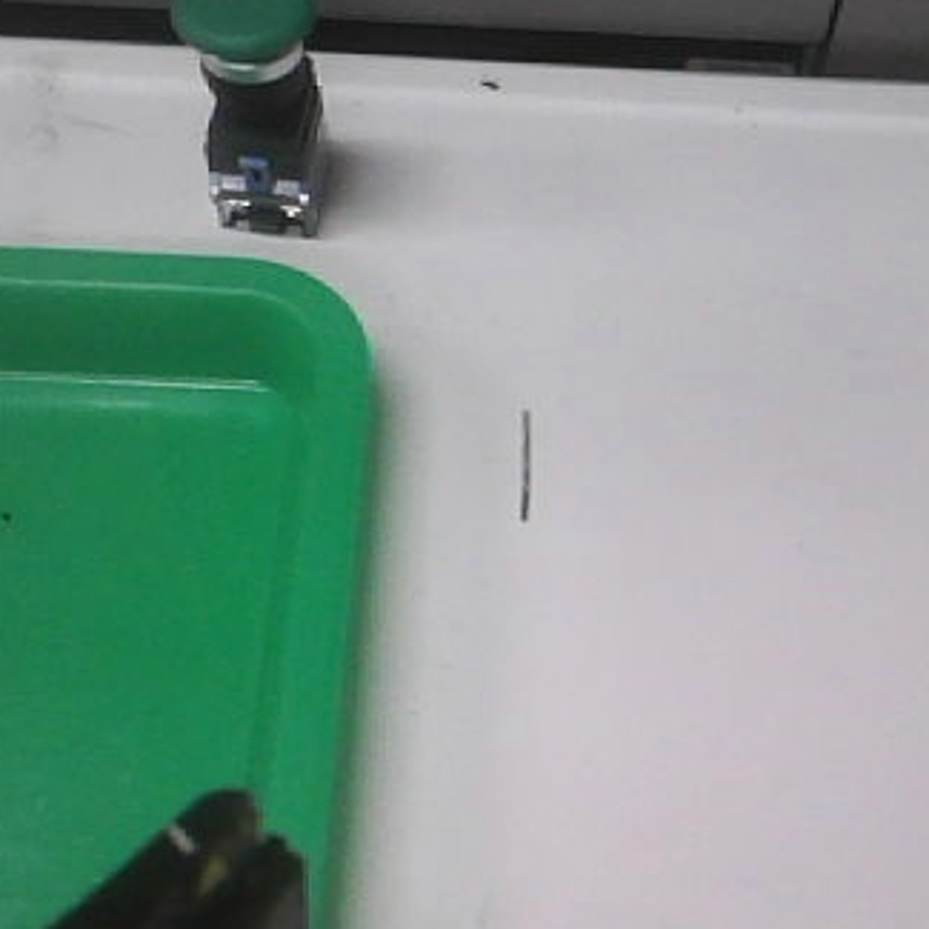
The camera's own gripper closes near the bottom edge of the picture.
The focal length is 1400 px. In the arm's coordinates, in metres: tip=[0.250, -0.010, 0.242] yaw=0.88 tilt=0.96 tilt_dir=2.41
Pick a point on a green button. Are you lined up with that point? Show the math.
Green button: pixel (241, 10)
Where the gripper would land if it went straight down: below the picture
Offset right in the picture ≈ -0.095 m
Offset up in the picture ≈ 0.285 m
Picture right, in the arm's axes = (cos(yaw), sin(yaw)) = (cos(0.88), sin(0.88)) = (0.637, 0.771)
Picture up, in the arm's axes = (-sin(yaw), cos(yaw)) = (-0.771, 0.637)
Move = offset right × picture right + offset up × picture up = -0.095 × (0.637, 0.771) + 0.285 × (-0.771, 0.637) = (-0.280, 0.108) m
Goal = tip + move = (0.250, -0.010) + (-0.280, 0.108) = (-0.030, 0.098) m
Distance to move = √((-0.280)² + 0.108²) = 0.300 m
Lined up (within 0.02 m)? 0.300 ≥ 0.02, so no
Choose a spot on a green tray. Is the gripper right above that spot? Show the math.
Green tray: pixel (32, 495)
Where the gripper would land if it went straight down: below the picture
Offset right in the picture ≈ -0.148 m
Offset up in the picture ≈ 0.176 m
Picture right, in the arm's axes = (cos(yaw), sin(yaw)) = (cos(0.88), sin(0.88)) = (0.637, 0.771)
Picture up, in the arm's axes = (-sin(yaw), cos(yaw)) = (-0.771, 0.637)
Move = offset right × picture right + offset up × picture up = -0.148 × (0.637, 0.771) + 0.176 × (-0.771, 0.637) = (-0.230, -0.002) m
Goal = tip + move = (0.250, -0.010) + (-0.230, -0.002) = (0.020, -0.012) m
Distance to move = √((-0.230)² + (-0.002)²) = 0.230 m
Lined up (within 0.02 m)? 0.230 ≥ 0.02, so no
